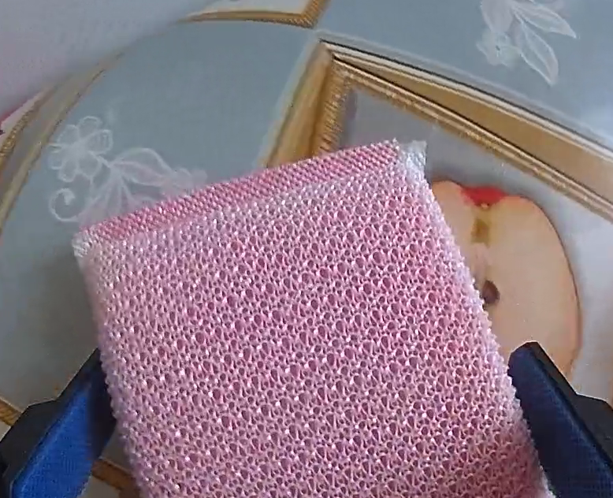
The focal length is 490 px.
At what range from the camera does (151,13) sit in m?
0.161

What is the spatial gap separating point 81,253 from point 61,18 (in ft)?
0.368

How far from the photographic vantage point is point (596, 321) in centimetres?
10.5

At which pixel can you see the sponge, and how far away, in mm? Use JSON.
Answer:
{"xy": [306, 382], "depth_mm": 76}

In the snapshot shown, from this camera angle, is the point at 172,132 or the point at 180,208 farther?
the point at 172,132

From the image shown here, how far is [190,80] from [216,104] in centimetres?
1.1

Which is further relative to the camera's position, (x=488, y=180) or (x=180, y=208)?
(x=488, y=180)

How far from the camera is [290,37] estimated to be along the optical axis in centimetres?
12.4

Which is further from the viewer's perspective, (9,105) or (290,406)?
(9,105)

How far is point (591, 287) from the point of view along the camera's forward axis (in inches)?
4.21

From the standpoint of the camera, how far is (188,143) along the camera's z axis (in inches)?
4.58

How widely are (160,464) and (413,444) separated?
0.042m

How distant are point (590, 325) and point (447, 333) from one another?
55 millimetres

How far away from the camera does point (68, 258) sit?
0.109 metres

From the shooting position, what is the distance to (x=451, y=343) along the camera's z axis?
0.251 feet

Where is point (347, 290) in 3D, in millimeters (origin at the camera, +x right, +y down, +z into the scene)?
(7, 7, 80)

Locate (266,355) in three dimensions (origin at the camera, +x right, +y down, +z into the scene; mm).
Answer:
(-6, 17, 77)

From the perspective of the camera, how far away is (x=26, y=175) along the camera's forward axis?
116mm
